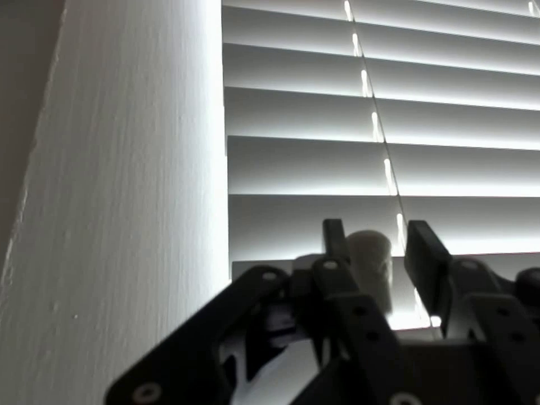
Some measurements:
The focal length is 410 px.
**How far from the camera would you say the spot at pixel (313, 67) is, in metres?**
0.323m

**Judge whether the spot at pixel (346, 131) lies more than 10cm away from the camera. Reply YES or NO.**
YES

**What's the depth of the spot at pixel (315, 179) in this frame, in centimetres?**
27.0cm

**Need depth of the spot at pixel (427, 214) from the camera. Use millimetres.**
273mm

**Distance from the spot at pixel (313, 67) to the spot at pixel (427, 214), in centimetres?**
14.4cm

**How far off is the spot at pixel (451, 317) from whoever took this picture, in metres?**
0.119m

